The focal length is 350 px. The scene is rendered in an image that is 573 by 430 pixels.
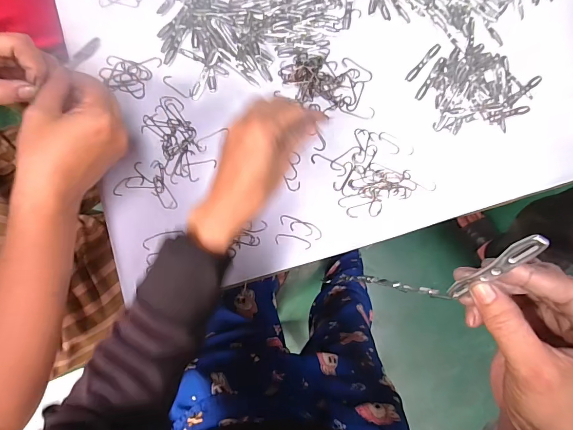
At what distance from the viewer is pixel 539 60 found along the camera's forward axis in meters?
0.460

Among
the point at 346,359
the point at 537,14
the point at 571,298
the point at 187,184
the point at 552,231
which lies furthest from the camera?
the point at 552,231

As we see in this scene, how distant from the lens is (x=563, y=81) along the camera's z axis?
0.457 metres

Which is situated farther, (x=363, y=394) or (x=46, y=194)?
(x=363, y=394)

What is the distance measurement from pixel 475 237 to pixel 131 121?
3.612 feet

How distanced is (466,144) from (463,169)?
3.2 centimetres

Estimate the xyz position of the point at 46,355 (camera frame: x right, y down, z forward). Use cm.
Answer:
(-20.3, 11.8, 29.9)

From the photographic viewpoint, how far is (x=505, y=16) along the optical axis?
470 millimetres

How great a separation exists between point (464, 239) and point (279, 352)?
0.900m

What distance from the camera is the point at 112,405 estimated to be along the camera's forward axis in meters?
0.266

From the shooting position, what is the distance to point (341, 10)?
0.466 meters

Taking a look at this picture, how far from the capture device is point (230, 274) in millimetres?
406

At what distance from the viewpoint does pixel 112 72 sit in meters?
0.447

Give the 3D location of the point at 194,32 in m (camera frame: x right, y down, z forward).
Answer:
(-0.118, -0.232, 0.452)

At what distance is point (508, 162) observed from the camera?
0.435 metres

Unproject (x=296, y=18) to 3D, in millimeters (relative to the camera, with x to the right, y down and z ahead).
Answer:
(14, -254, 459)

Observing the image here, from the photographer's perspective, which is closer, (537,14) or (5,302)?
(5,302)

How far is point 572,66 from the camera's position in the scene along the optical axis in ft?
1.520

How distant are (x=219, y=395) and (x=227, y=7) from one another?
48.5 cm

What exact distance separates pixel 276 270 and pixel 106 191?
0.221 m

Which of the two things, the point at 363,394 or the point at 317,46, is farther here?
the point at 363,394

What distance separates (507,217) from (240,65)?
94.0 cm

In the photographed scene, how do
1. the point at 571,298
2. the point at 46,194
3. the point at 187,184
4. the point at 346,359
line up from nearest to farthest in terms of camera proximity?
the point at 571,298 → the point at 46,194 → the point at 187,184 → the point at 346,359
